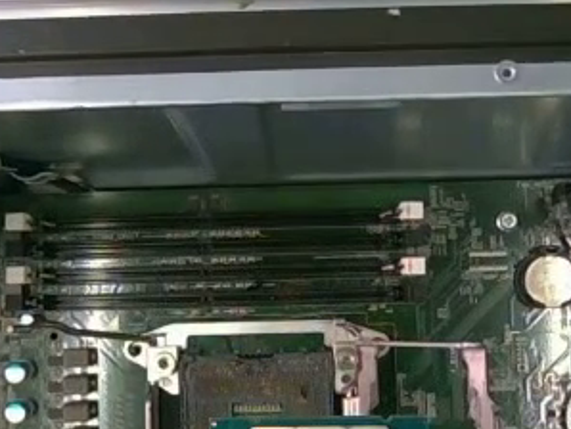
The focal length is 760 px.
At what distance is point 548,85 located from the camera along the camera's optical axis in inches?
6.01

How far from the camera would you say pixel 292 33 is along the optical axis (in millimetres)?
153

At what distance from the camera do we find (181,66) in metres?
0.153

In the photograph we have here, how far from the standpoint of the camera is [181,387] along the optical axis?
28.8cm

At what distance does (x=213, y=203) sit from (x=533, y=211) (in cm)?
12.5

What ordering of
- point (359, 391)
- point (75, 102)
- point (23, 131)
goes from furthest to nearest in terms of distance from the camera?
point (359, 391) > point (23, 131) > point (75, 102)

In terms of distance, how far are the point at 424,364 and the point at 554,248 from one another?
0.067 metres

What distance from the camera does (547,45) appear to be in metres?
0.153

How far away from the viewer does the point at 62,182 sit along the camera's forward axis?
29.5 centimetres

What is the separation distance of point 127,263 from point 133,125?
3.59 inches

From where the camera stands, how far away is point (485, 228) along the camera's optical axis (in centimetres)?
29.8

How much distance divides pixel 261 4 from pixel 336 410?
0.563 feet

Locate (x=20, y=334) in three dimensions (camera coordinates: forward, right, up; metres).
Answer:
(0.294, -0.104, -0.047)

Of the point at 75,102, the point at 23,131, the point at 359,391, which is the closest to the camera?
the point at 75,102

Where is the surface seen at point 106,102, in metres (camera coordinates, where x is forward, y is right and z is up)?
(0.153, -0.036, 0.022)

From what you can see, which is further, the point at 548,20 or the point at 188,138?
the point at 188,138

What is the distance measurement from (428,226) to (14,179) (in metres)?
0.159

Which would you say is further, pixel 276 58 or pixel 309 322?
pixel 309 322

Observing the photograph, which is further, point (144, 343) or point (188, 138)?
point (144, 343)

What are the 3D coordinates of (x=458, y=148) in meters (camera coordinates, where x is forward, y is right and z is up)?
(0.249, 0.056, 0.021)

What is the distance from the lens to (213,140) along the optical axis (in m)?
0.230

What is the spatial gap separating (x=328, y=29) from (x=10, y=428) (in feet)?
0.705

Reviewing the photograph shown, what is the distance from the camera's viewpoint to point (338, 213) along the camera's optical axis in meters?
0.297
